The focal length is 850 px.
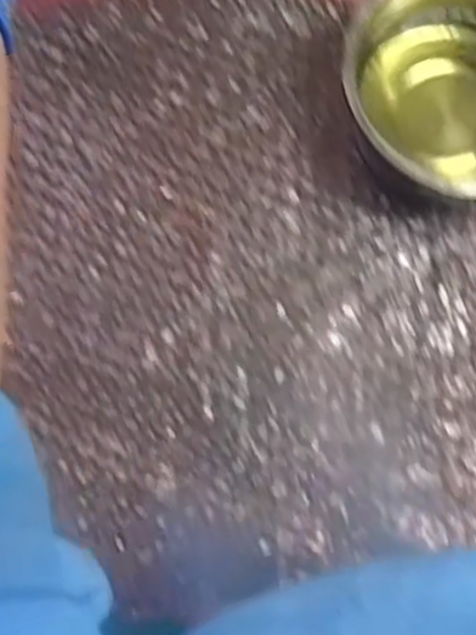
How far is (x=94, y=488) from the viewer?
0.443 m

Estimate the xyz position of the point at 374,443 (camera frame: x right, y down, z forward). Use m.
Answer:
(0.071, 0.065, 0.445)

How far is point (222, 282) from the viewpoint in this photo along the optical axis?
45.7 cm

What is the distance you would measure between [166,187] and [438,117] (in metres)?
0.155

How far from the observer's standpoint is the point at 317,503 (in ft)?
1.456

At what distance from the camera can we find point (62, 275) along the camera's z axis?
46.0 centimetres

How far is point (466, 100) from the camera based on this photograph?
44.9 centimetres

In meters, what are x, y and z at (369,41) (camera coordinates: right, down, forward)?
(0.064, -0.133, 0.398)

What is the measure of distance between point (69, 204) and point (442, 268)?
206mm

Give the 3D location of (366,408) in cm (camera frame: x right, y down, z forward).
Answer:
(6.7, 4.7, 44.7)

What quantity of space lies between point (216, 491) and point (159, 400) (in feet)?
0.180

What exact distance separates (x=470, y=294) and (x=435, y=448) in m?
0.084

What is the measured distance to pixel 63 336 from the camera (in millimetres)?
457

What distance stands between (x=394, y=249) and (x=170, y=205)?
0.406 feet

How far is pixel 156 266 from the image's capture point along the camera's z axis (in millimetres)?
459

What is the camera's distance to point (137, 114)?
0.469 m

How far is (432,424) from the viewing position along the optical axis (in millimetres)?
442

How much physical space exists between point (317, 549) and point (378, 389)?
0.086 metres
